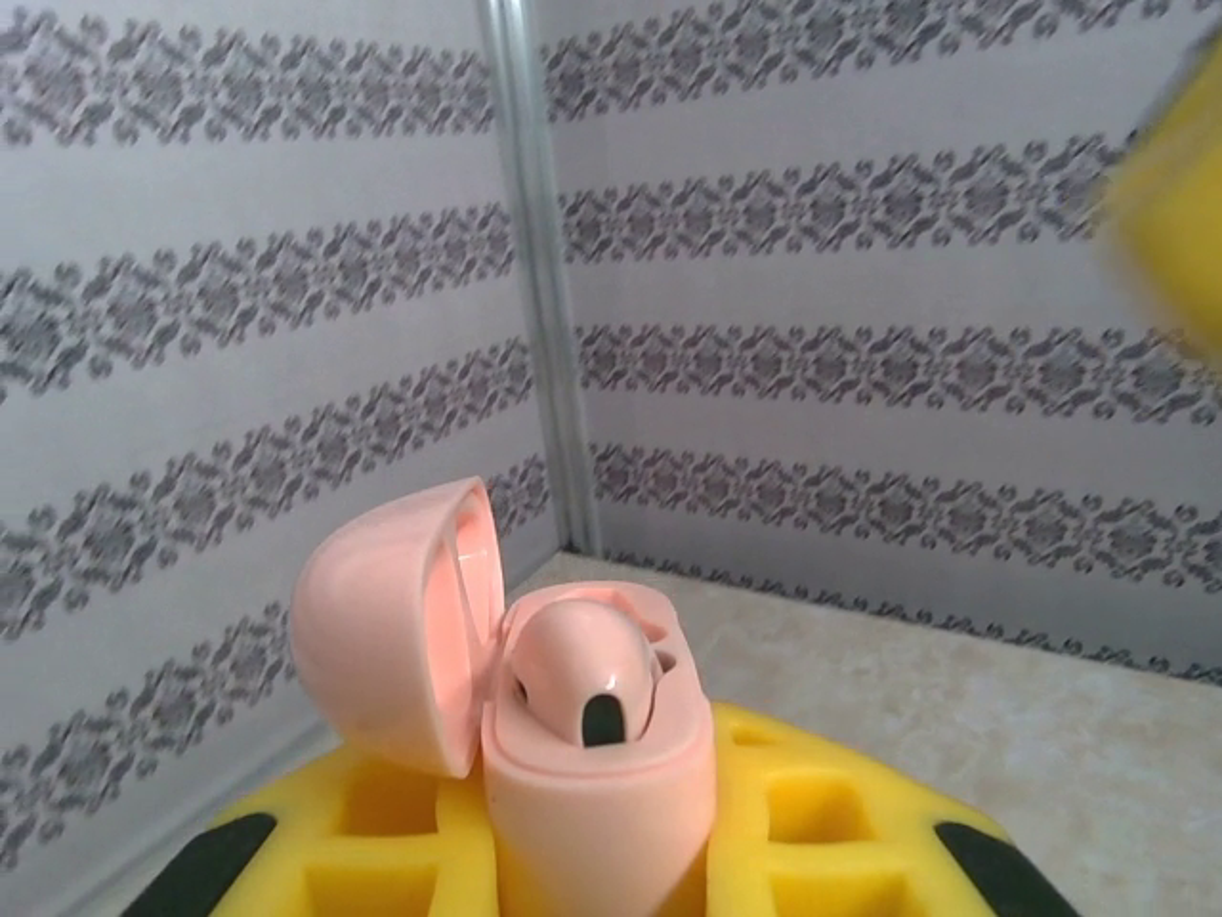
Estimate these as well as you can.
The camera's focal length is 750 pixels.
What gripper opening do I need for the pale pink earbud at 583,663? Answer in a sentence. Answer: The pale pink earbud at 583,663 is approximately 1.3 cm in width.
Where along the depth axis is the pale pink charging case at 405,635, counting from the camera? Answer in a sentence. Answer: Seen from the camera, the pale pink charging case at 405,635 lies at a depth of 6.1 cm.
